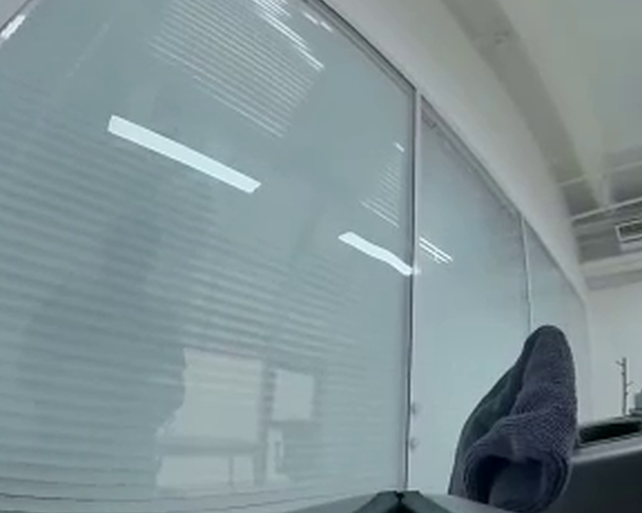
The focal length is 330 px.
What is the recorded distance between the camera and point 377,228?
3.026ft

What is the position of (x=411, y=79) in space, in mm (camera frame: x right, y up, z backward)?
(323, 706, -1261)

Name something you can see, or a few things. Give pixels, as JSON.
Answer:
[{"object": "cloth", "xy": [522, 418]}]

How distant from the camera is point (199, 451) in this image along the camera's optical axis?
0.50 meters

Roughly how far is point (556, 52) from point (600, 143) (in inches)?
38.39

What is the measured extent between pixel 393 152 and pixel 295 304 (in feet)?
2.08

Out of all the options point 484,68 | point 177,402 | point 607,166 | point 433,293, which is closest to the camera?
point 177,402

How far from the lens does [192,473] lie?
47.8 cm

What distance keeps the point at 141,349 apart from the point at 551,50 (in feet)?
8.51

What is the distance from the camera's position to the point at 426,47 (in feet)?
4.91

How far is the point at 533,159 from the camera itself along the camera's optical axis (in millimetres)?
2363

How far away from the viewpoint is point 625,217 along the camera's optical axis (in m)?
2.55

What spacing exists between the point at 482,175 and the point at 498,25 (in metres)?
1.22

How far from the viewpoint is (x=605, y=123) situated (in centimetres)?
206.3

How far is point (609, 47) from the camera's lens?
5.308ft

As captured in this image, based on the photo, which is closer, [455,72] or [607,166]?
[455,72]

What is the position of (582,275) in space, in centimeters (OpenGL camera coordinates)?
(270.8, -9.0, -287.8)

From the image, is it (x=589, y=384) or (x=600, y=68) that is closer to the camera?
(x=600, y=68)
